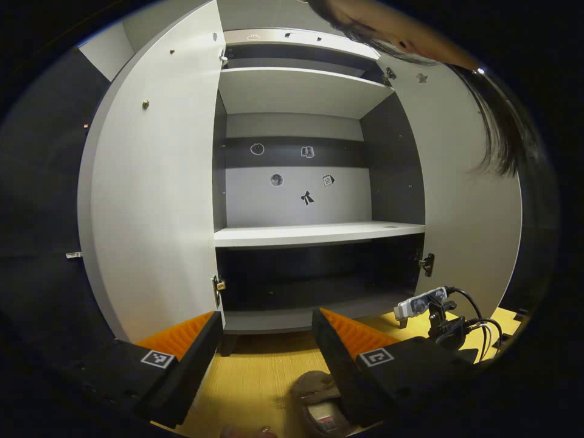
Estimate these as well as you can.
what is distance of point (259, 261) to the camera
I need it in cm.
59.1 cm
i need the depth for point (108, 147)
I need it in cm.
6.5 cm
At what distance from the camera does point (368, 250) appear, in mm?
635 mm
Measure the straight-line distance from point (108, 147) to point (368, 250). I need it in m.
0.701 m
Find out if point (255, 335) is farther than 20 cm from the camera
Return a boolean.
true
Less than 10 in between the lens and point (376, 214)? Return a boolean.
false
